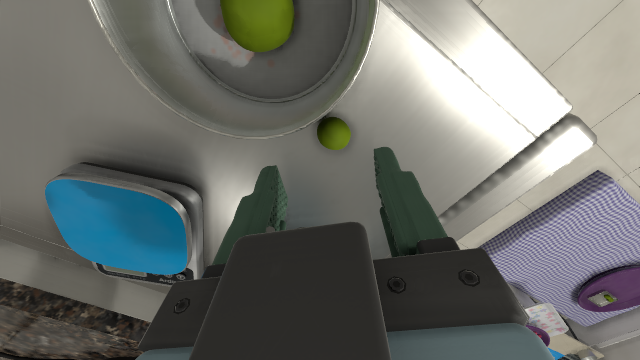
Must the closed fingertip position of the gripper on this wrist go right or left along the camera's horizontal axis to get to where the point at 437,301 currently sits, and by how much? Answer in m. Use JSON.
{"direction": "right", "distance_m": 0.023}

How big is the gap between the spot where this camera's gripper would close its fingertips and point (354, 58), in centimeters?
7.8

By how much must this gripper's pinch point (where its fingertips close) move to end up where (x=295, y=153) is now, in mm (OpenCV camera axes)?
(-31, -25, 105)

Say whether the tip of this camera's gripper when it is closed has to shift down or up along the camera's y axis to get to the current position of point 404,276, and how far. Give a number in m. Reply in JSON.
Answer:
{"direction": "down", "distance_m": 0.029}

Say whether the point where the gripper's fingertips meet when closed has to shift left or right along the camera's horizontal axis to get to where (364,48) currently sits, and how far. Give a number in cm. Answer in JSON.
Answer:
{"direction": "right", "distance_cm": 2.1}

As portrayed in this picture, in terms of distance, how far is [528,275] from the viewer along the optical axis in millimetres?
1541

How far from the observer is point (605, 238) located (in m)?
1.348

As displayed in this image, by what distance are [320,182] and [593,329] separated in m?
2.795

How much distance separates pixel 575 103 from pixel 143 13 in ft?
4.958

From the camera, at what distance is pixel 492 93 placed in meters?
0.224

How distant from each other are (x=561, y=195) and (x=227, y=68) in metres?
1.747

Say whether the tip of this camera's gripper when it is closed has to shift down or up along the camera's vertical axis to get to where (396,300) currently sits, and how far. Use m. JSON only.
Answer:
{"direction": "down", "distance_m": 0.033}

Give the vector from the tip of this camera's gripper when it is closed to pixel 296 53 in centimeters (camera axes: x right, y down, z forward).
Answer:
(-2.5, -10.3, 5.0)

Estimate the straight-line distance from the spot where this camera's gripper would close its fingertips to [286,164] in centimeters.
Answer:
12.1

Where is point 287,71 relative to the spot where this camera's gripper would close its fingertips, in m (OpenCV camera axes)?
(-0.033, -0.092, 0.058)

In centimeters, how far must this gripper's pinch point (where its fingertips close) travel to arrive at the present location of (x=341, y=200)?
14.3

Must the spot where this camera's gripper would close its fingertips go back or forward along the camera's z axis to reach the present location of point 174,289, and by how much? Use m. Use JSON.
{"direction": "back", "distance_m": 0.081}

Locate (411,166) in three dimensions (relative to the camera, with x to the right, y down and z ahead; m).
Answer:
(0.099, -0.015, 0.268)

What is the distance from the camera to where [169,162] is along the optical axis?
274mm

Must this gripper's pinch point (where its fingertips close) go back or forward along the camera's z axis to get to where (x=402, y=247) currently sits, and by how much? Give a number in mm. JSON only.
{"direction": "back", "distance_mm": 71}
